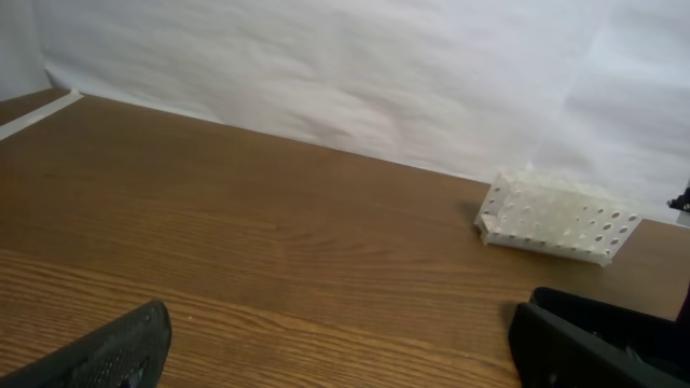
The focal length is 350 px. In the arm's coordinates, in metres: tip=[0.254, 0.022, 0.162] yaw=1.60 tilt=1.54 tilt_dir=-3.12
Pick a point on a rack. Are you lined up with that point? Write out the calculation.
Rack: pixel (555, 216)
Spot straight below the gripper: below the picture
Offset right in the picture ≈ 0.283 m
Offset up in the picture ≈ 0.325 m
Picture right, in the arm's axes = (cos(yaw), sin(yaw)) = (cos(1.60), sin(1.60)) = (-0.029, 1.000)
Picture up, in the arm's axes = (-sin(yaw), cos(yaw)) = (-1.000, -0.029)
Move = offset right * picture right + offset up * picture up = 0.283 * (-0.029, 1.000) + 0.325 * (-1.000, -0.029) = (-0.333, 0.274) m
Target = tip + move = (0.254, 0.022) + (-0.333, 0.274) = (-0.079, 0.296) m
Distance to move = sqrt((-0.333)^2 + 0.274^2) = 0.431 m
Lined up (within 0.02 m)? 0.431 >= 0.02, so no
